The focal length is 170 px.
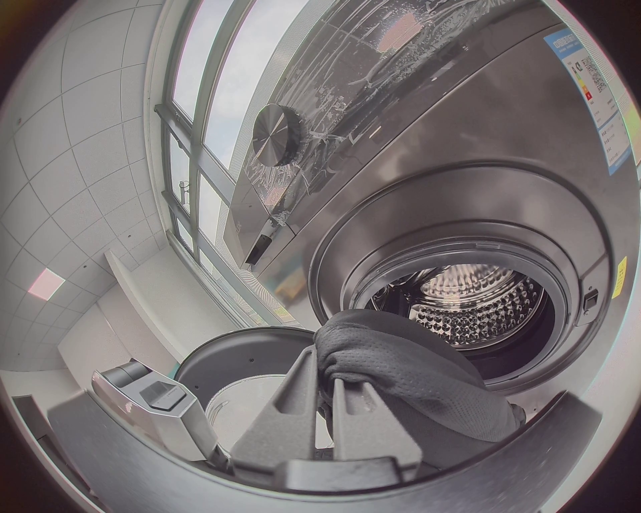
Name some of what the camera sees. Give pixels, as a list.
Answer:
- dark cloth (402, 380)
- drum (480, 308)

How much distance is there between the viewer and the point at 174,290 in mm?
2762

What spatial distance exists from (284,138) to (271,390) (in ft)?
1.20

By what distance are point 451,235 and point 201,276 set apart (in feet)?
12.79

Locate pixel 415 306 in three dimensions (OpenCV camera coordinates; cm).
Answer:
(30.6, 16.5, 51.0)

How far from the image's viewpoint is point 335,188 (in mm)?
151

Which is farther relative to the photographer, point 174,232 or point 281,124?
point 174,232

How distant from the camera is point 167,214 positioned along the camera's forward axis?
2.60 metres

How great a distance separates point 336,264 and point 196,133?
69.86 inches

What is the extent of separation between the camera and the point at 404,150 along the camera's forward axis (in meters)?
0.10

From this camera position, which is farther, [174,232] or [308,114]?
[174,232]

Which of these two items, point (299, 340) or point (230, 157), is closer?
point (299, 340)

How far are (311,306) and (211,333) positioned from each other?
353.6 cm

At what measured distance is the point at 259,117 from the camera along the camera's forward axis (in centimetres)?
13.7

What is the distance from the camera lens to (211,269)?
292.6 cm

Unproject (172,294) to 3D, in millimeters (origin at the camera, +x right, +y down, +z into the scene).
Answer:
(-2888, 751, 2695)

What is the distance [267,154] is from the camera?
0.15m

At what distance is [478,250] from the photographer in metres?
0.12
